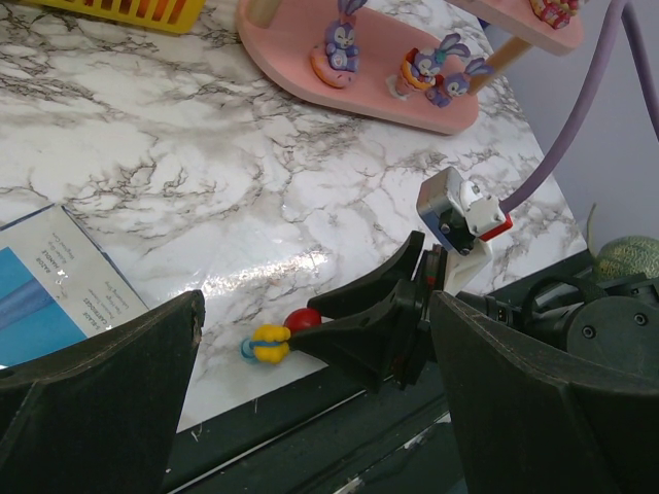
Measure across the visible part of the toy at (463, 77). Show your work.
True size ≈ 8.4 cm
Edge pixels: (430, 100), (485, 63)
Size in pixels = sqrt((485 - 430)^2 + (100 - 63)^2) = 66 px
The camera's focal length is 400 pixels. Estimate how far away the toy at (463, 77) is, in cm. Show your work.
Distance = focal length * true size / size in pixels = 400 * 8.4 / 66 = 50.9 cm
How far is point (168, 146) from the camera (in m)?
0.373
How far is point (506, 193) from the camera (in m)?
0.651
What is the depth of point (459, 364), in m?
0.116
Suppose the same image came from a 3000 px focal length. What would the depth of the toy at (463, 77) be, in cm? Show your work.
Distance = focal length * true size / size in pixels = 3000 * 8.4 / 66 = 381.8 cm
